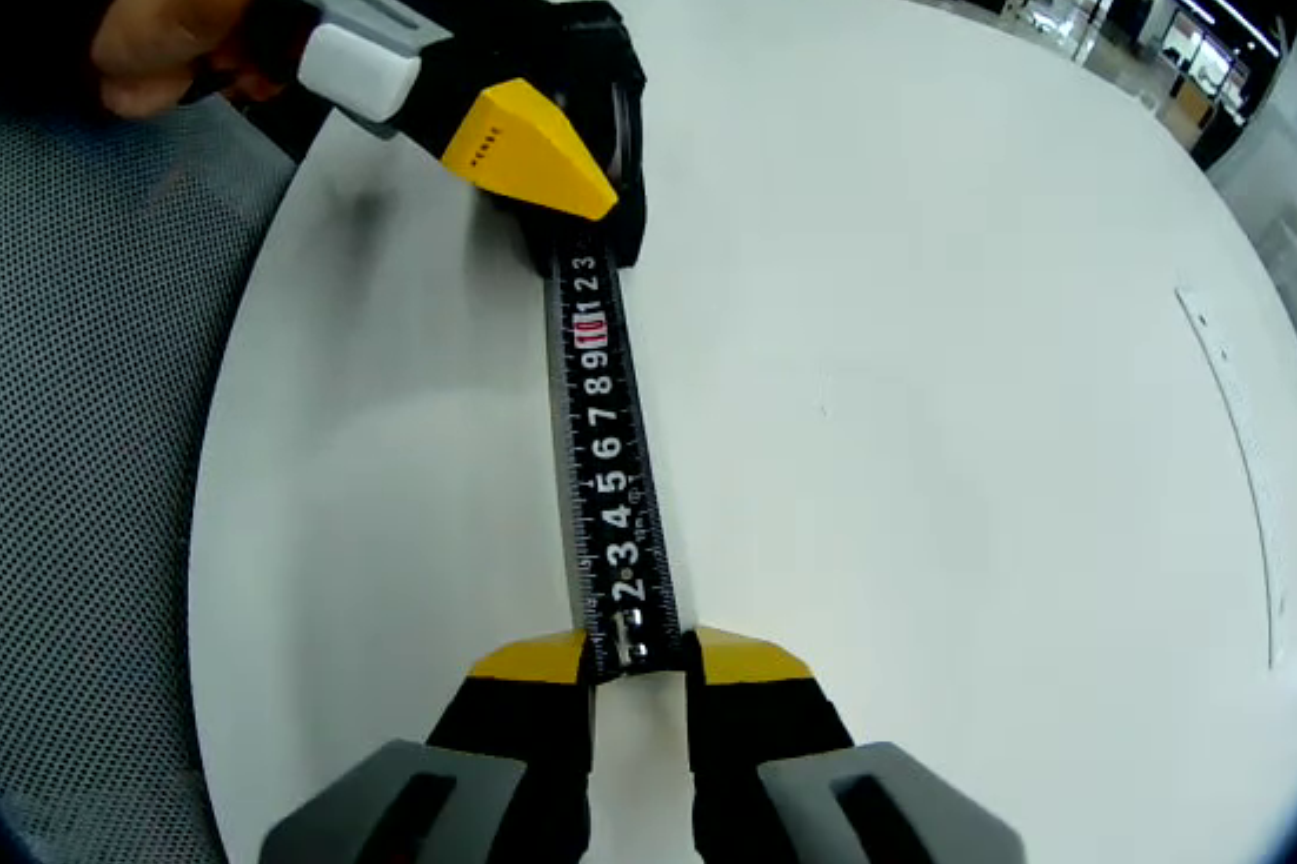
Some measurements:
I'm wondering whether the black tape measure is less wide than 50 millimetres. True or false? true
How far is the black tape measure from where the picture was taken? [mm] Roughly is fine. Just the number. 117
